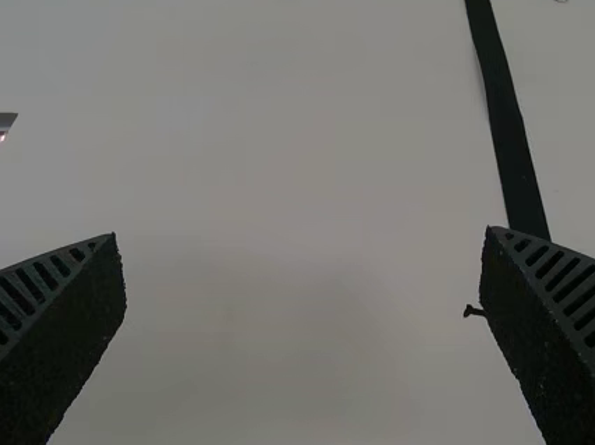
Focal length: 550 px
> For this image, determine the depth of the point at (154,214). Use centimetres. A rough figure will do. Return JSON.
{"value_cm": 36}
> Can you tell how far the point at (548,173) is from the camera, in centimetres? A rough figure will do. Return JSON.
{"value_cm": 37}
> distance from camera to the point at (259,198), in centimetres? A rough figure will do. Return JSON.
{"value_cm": 37}
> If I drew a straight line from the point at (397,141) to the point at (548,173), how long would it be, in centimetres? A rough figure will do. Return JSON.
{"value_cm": 11}
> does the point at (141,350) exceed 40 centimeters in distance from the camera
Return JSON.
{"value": false}
